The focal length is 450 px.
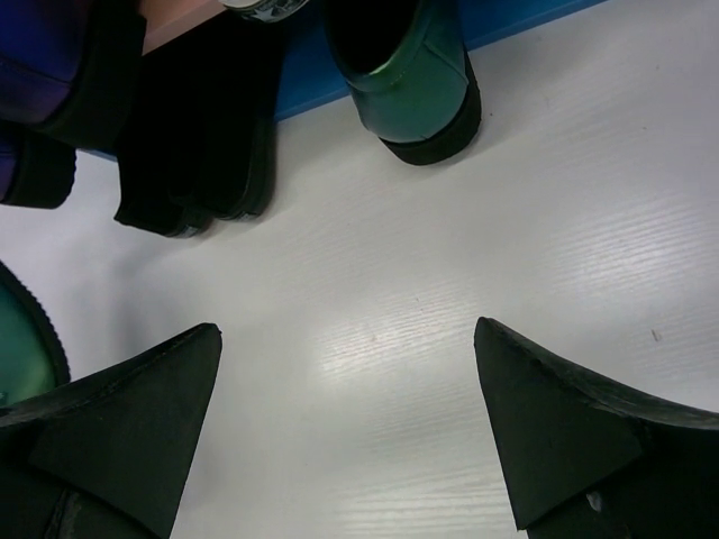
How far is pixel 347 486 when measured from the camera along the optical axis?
1.125 ft

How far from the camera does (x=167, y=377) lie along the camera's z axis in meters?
0.109

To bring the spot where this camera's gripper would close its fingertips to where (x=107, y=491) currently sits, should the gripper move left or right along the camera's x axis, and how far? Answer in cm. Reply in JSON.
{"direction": "left", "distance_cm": 4.3}

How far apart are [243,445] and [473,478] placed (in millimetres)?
204

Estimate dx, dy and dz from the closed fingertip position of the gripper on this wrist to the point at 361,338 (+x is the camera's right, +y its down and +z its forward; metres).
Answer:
(0.005, 0.032, 0.199)

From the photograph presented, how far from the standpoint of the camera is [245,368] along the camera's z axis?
399 millimetres

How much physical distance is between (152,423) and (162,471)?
0.014 meters

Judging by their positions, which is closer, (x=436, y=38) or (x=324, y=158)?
(x=436, y=38)

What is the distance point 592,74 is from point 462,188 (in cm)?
10.9

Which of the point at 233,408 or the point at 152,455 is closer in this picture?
the point at 152,455

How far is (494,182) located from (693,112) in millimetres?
120

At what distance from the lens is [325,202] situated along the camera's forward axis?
37.4cm

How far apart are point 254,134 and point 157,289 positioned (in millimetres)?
203

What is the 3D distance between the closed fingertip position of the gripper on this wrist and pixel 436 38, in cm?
17.6

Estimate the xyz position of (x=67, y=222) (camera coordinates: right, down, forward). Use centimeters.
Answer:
(-36.4, -6.2, 54.4)

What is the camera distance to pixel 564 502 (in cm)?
8.4

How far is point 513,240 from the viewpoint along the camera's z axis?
30.2cm

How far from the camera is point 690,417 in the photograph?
6.8cm

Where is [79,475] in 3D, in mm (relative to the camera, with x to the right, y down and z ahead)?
(-49, 35, 75)

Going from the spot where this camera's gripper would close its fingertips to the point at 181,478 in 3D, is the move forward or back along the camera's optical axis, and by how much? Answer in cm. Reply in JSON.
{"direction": "back", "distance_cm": 3.2}

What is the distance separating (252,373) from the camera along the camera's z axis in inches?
15.53

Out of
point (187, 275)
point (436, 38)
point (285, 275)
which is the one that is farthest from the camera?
point (187, 275)

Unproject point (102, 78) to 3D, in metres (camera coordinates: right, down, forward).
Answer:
(-0.152, -0.115, 0.259)

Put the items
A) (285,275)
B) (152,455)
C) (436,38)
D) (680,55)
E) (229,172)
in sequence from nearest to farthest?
(152,455), (436,38), (680,55), (229,172), (285,275)

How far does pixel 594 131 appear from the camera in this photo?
28.4 cm

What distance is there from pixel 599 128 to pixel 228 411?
37.2cm

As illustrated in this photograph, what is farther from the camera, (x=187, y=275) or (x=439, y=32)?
(x=187, y=275)
